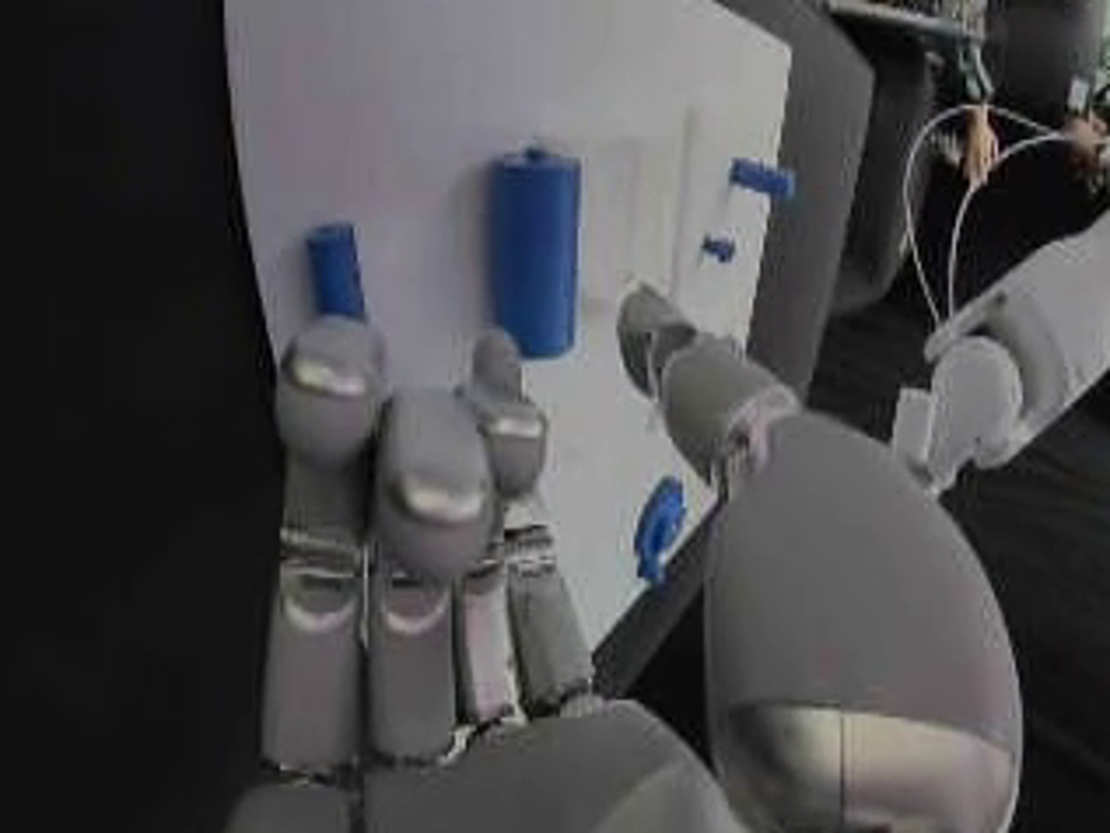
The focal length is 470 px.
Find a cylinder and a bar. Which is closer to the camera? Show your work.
Cylinder: pixel (537, 250), depth ≈ 15.9 cm
Bar: pixel (337, 267), depth ≈ 11.5 cm
Depths: 11.5 < 15.9
Closer: bar
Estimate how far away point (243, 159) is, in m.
0.096
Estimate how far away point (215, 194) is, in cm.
9.6
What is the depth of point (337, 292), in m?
0.117
